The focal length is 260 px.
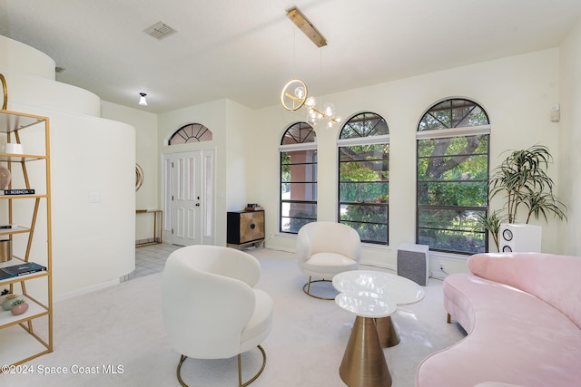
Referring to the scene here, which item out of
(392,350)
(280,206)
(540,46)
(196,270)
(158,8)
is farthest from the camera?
(280,206)

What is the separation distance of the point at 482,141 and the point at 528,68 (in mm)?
983

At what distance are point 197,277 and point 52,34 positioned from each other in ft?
11.0

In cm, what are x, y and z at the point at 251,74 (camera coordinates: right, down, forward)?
(-58, -179, 398)

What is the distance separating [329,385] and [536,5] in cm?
370

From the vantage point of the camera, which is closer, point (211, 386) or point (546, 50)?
point (211, 386)

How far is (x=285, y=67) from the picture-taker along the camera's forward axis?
3.74m

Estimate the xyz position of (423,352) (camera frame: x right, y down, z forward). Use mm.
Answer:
(1054, 1259, 2098)

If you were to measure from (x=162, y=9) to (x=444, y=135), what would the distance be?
3832 millimetres

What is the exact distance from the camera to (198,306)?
1.59m

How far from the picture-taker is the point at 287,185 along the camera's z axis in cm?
546

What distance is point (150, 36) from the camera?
3.00 metres

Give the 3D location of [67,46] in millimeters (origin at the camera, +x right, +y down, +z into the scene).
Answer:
(-2683, -1770, 3188)

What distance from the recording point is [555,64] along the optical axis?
10.5ft

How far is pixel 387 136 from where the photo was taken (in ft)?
14.1

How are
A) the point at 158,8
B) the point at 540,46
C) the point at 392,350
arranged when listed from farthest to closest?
the point at 540,46 → the point at 158,8 → the point at 392,350

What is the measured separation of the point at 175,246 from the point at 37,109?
3481 mm

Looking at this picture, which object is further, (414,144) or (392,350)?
(414,144)

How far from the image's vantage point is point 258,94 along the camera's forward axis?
15.8 ft

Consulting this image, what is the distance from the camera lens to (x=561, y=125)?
312 centimetres

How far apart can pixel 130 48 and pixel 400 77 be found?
3.75m

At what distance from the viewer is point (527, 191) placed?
132 inches

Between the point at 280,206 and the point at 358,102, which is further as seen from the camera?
the point at 280,206
